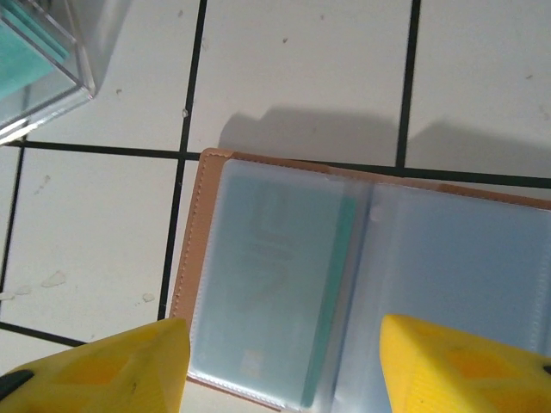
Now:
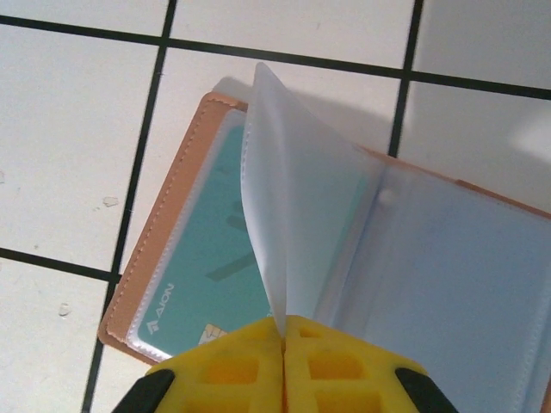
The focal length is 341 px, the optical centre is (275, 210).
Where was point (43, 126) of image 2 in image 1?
[91, 234]
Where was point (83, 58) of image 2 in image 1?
[118, 173]
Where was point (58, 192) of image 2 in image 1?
[106, 289]
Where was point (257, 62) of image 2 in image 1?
[262, 169]
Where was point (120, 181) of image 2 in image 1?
[154, 279]
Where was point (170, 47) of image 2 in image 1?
[187, 160]
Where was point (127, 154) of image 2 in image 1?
[159, 256]
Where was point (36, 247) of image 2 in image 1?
[93, 336]
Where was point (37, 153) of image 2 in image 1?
[88, 257]
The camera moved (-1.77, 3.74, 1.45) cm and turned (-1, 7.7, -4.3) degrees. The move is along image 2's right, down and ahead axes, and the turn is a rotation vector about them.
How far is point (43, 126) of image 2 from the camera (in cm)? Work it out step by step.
In image 1: (91, 234)
Lens distortion: small
Corrected for the turn = (91, 234) rotated by (1, -7.7, 4.3) degrees = (26, 213)
Disparity in y = 213 − 126 = 87 px
Pixels from centre = 213 − 210 = 3 px
Depth = (focal length × move down − pixels from centre × move ahead) ÷ disparity = (341 × 3.74 − 3 × 1.45) ÷ 87 = (1275.34 − 4.35) ÷ 87 = 1270.99 ÷ 87 = 14.6 cm
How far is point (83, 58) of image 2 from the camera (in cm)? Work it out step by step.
In image 1: (118, 173)
Lens distortion: small
Corrected for the turn = (118, 173) rotated by (1, -7.7, 4.3) degrees = (62, 150)
Disparity in y = 150 − 58 = 92 px
Pixels from centre = 150 − 210 = -60 px
Depth = (focal length × move down − pixels from centre × move ahead) ÷ disparity = (341 × 3.74 − (-60) × 1.45) ÷ 92 = (1275.34 − (-87)) ÷ 92 = 1362.34 ÷ 92 = 14.8 cm
